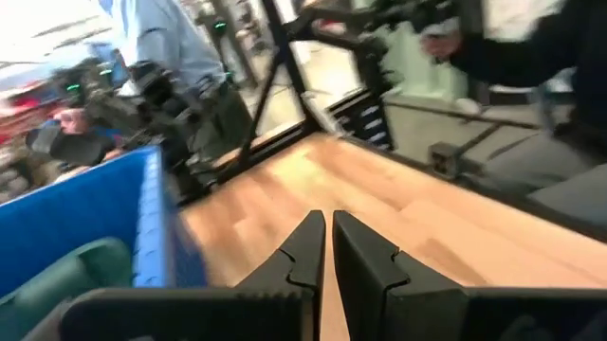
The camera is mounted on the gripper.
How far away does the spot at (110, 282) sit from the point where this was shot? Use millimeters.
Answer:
477 millimeters
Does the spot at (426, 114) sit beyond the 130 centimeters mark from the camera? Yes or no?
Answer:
yes
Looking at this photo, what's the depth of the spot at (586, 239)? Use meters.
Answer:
0.334 meters
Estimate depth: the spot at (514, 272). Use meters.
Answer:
0.329 meters
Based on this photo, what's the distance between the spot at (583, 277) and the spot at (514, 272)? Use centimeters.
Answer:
5.7 centimeters
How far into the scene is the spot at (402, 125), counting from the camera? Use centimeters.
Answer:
280.1 centimeters
